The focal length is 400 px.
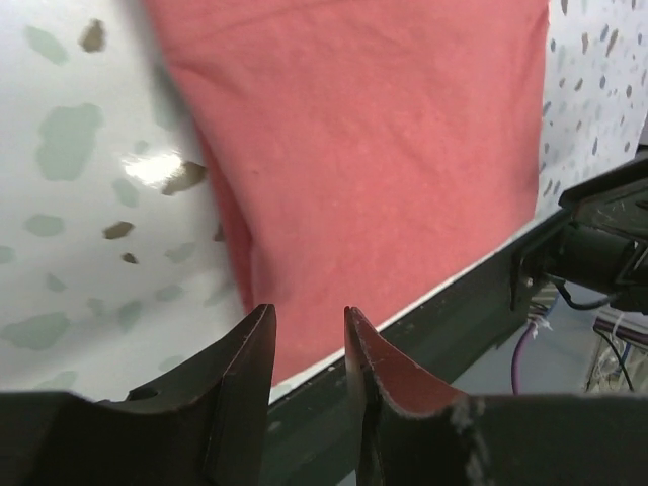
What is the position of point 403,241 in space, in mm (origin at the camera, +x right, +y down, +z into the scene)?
(44, -3, 241)

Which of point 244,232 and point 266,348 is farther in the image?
point 244,232

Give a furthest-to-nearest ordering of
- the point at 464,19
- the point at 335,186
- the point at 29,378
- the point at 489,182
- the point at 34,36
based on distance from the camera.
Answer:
the point at 489,182
the point at 464,19
the point at 335,186
the point at 29,378
the point at 34,36

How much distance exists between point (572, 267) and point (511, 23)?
0.264 metres

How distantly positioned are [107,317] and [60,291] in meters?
0.021

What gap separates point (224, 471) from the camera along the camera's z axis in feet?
0.223

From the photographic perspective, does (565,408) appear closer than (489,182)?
Yes

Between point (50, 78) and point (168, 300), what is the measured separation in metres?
0.091

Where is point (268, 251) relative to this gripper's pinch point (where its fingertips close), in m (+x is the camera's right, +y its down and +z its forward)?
(-0.018, -0.022, 0.022)

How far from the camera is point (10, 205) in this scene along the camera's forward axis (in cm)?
12.3

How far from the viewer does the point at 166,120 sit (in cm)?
14.5

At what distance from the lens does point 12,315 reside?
0.133 m

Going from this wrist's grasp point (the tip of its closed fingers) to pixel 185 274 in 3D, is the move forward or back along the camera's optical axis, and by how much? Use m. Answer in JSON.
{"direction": "forward", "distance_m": 0.021}

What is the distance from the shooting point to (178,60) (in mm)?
129

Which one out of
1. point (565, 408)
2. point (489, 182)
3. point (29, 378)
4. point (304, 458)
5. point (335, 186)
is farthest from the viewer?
point (489, 182)

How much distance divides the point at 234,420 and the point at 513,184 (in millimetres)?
291

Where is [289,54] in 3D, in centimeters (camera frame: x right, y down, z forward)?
(-1.6, -7.5, 15.4)

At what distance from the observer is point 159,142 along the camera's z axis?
0.478 ft

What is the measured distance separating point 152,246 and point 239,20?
0.090 metres

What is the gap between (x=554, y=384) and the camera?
64.3cm

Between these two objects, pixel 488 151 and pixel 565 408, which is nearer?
pixel 565 408

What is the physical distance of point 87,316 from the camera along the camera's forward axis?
0.489 feet

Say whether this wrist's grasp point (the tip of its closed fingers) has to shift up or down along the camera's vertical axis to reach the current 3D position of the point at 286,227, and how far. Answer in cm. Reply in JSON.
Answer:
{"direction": "up", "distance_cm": 3.3}

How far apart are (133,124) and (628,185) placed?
28.7cm

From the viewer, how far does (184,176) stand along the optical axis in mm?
156

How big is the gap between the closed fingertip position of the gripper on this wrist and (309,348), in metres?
0.071

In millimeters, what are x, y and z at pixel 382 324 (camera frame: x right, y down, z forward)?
(36, 54, 275)
